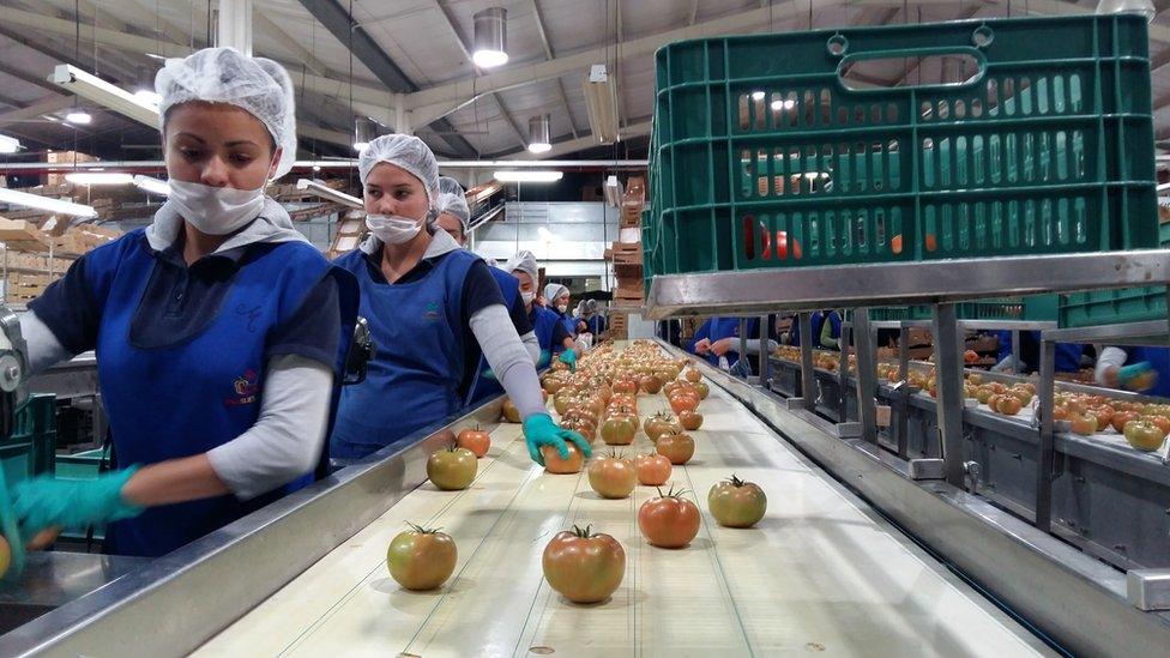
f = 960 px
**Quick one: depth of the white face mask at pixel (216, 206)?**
134cm

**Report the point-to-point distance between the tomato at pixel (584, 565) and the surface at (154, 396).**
63cm

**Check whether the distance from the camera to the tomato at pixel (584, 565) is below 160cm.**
yes

